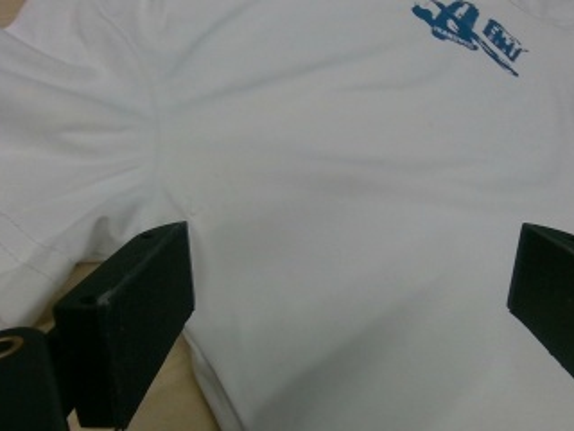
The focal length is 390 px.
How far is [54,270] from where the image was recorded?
0.438 feet

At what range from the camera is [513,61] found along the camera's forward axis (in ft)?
0.817

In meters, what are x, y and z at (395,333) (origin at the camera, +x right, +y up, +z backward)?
(0.040, -0.044, -0.141)

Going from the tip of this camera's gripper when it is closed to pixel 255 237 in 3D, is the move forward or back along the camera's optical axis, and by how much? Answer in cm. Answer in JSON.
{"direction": "forward", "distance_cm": 4.0}

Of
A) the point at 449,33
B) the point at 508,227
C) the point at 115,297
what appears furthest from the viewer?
the point at 449,33

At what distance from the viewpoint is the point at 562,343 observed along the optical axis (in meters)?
0.077

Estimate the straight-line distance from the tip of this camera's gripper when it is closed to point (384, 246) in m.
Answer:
0.053

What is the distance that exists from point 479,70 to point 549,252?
0.196 metres

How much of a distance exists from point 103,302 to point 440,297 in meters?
0.128

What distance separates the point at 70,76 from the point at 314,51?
120mm

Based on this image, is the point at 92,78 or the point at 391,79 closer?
the point at 92,78

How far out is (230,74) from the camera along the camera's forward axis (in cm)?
19.4

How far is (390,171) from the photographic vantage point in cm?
18.0

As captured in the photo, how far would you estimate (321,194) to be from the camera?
0.167 m

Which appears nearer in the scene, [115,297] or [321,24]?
[115,297]

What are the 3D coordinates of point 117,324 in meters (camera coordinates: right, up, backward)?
(-0.028, -0.018, -0.067)

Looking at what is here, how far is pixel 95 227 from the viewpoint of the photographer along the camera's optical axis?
14.2cm

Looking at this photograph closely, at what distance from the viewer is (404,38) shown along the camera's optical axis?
238 mm

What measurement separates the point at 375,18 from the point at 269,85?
10.1 cm

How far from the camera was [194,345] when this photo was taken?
0.128m

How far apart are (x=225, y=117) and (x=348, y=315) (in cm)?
10.3

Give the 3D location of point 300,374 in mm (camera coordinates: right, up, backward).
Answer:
(5, -53, -129)

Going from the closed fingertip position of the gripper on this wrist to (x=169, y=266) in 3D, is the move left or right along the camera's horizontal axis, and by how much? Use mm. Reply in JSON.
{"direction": "left", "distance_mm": 44}

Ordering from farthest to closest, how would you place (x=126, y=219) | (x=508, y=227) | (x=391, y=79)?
(x=391, y=79)
(x=508, y=227)
(x=126, y=219)

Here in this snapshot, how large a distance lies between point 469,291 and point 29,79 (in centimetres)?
20.4

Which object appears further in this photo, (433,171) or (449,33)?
(449,33)

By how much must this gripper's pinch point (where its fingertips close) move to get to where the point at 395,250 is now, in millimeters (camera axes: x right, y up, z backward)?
(26, -8, -48)
